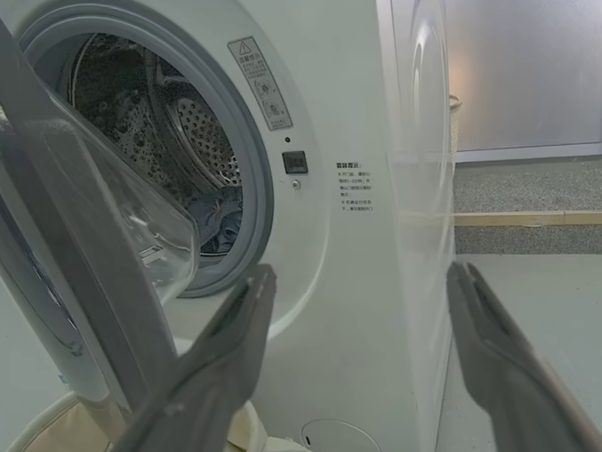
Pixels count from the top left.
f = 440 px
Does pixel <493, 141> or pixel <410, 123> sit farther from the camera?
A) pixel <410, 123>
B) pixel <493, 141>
B
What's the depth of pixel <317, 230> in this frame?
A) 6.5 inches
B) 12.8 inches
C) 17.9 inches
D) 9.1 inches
C
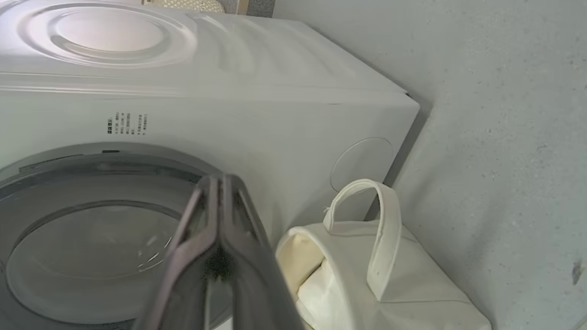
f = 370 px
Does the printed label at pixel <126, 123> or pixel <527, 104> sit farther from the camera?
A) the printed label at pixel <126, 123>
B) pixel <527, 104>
B
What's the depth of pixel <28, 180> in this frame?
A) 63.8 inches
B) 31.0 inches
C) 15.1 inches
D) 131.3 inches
C
